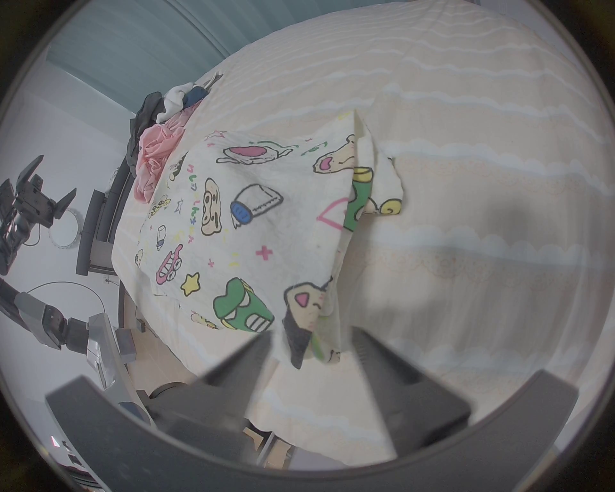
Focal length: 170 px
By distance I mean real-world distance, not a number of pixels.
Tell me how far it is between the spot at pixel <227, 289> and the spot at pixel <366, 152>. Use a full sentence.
A string stretched from the spot at pixel <227, 289> to the spot at pixel <366, 152> would measure 5.5 inches.

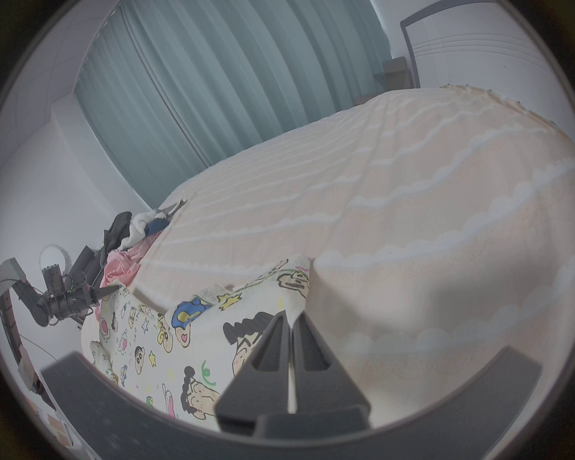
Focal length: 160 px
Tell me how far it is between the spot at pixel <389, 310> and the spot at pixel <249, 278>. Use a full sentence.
A string stretched from the spot at pixel <389, 310> to the spot at pixel <249, 278> would measure 6.3 inches.

